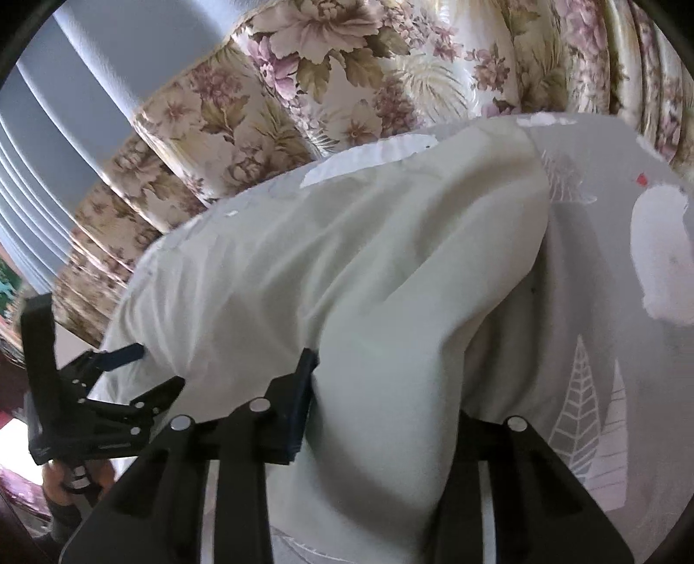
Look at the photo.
Query: Check whether pixel (294, 340) lies at a greater depth than pixel (464, 441). (Y/N)
Result: Y
Query: between pixel (360, 288) and pixel (255, 318) which is further from camera
Result: Pixel (255, 318)
Query: How far is pixel (453, 71) from where the picture was taken?
Result: Approx. 23.6 centimeters
Query: Please tell me the depth of pixel (444, 270) as seen from the camera.
Result: Approx. 11.0 centimeters
Query: How far is pixel (123, 312) from me, looking through this camera?
Result: Approx. 26.9 centimeters
Query: Estimate the distance that separates pixel (464, 441) and pixel (255, 318).
Result: Approx. 13.1 centimeters
